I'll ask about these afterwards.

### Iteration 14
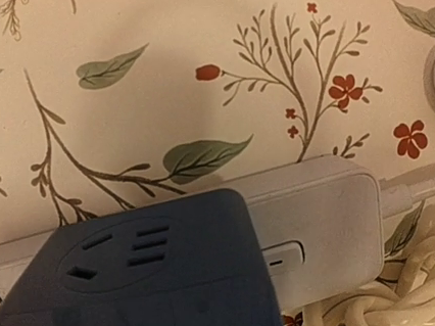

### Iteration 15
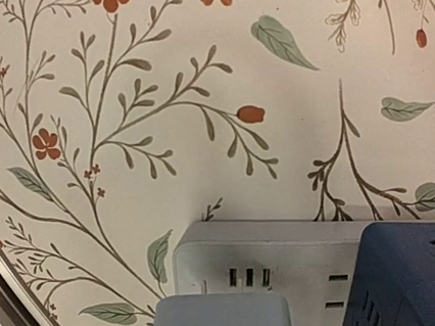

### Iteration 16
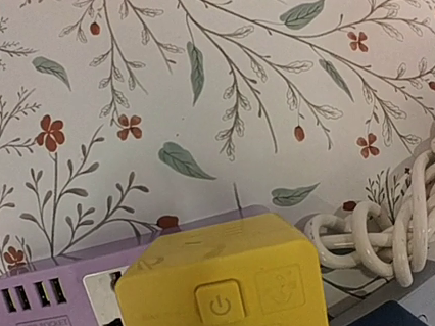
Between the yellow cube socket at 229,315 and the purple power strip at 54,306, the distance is 10.4 cm.
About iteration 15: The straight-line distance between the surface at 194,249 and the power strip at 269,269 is 3.0 cm.
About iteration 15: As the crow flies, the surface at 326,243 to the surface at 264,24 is 9.1 cm.
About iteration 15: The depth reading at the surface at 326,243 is 12.4 cm.
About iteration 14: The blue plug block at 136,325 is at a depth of 5.2 cm.
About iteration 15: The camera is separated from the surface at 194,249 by 13.0 cm.
